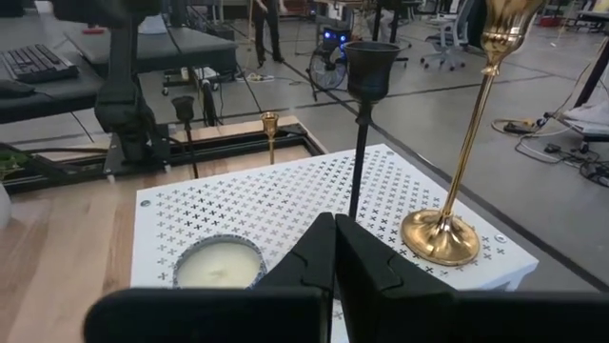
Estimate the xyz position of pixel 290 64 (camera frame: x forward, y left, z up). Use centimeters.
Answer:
(418.5, 18.2, 146.3)

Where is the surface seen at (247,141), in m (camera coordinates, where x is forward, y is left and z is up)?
(0.749, 0.135, 0.076)

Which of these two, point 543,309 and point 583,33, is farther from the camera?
point 583,33

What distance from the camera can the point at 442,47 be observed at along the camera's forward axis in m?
4.461

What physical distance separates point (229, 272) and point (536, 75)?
16.692ft

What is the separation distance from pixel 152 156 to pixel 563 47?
22.749 feet

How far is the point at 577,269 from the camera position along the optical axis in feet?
4.945

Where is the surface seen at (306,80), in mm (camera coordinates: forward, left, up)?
(3782, -33, 1124)

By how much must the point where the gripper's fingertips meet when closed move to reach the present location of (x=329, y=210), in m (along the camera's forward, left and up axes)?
(0.203, -0.015, -0.019)

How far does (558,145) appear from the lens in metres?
2.507

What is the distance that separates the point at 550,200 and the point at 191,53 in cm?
222.5

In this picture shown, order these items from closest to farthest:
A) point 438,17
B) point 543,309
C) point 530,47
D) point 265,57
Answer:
point 543,309 → point 265,57 → point 438,17 → point 530,47

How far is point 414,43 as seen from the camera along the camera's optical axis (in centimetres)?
492.6

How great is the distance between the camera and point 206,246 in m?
0.223

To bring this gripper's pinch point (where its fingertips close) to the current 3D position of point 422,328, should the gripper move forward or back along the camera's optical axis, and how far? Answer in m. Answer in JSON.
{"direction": "back", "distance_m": 0.068}

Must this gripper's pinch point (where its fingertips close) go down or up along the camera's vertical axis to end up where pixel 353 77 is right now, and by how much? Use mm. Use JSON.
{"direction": "up", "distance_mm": 71}

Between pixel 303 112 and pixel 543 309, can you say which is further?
pixel 303 112

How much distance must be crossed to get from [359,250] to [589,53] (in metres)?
6.848

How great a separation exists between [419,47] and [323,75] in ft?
7.432

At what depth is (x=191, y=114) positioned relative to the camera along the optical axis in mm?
435

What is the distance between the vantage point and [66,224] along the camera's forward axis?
50.3 centimetres

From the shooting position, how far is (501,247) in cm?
27.3

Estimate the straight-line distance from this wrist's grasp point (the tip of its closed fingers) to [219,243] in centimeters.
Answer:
14.1

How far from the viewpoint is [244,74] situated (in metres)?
3.795

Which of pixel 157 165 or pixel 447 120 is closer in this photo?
pixel 157 165

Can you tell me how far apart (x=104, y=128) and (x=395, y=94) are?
3.266 m

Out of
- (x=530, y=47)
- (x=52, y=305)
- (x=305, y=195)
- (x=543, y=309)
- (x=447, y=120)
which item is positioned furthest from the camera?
(x=530, y=47)
